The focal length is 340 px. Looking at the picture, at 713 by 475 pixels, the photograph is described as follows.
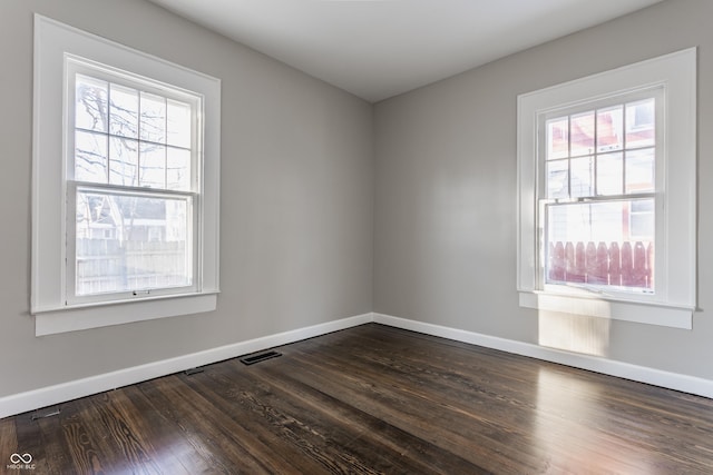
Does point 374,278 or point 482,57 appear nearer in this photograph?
point 482,57

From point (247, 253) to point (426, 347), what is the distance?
201cm

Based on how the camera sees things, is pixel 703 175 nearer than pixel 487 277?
Yes

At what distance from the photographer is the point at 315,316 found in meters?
3.90

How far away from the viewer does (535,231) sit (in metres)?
3.21

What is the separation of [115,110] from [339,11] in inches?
73.4

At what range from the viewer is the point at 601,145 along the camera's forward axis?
9.53ft

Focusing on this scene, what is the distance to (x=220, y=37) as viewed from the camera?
3059 mm

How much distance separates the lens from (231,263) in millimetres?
3148

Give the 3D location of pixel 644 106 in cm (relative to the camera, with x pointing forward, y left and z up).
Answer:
(270, -227, 104)

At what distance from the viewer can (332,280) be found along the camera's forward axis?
410cm

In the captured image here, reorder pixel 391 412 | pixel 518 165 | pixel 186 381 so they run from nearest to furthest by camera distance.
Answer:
pixel 391 412 → pixel 186 381 → pixel 518 165

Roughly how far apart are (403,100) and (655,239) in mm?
2916

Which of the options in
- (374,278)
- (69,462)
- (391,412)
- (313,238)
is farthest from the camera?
(374,278)

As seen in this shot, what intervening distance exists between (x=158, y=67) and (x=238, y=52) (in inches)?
31.0

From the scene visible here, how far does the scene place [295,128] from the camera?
3676 mm

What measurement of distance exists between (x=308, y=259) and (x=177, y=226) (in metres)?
1.40

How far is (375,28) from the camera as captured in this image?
2.96 metres

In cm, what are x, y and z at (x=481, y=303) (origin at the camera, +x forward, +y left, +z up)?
(356, -130, -68)

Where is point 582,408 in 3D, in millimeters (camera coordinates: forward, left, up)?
(2246, -1478, -1124)

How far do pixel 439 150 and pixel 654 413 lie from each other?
2.89 m

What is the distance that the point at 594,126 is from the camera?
2.94 m
